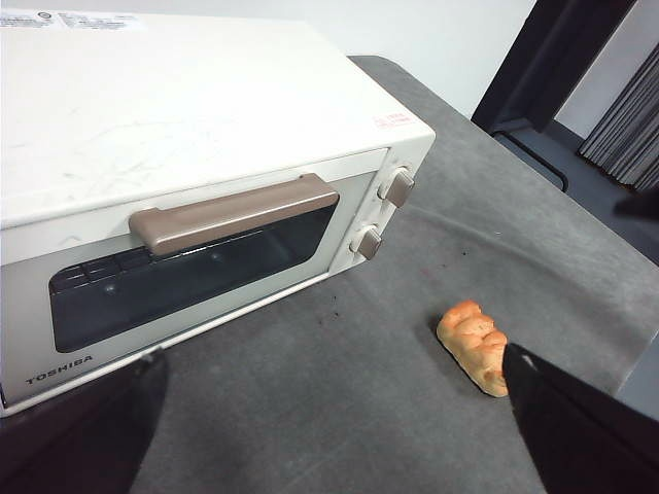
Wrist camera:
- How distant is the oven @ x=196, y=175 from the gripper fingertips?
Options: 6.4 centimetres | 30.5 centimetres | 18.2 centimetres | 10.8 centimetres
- 18.2 centimetres
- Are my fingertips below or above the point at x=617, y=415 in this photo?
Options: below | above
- above
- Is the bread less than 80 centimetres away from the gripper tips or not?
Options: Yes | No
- Yes
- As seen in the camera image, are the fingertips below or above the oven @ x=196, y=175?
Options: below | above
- below
